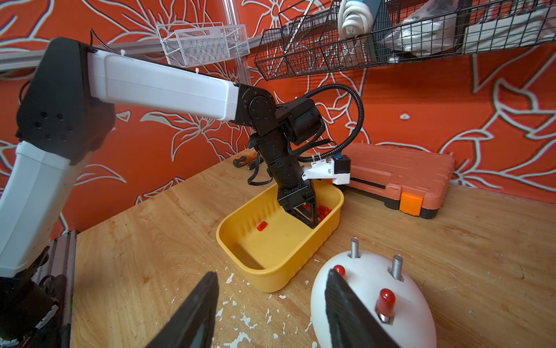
point (462, 23) camera range: 28.8cm.
sensor-to-point (380, 25) distance: 37.2cm.
deeper object, point (404, 123) vs point (289, 296): Point (404, 123).
camera-to-point (363, 131) distance: 61.0cm.
point (275, 45) observed depth: 69.6cm.
depth to point (161, 322): 30.8cm.
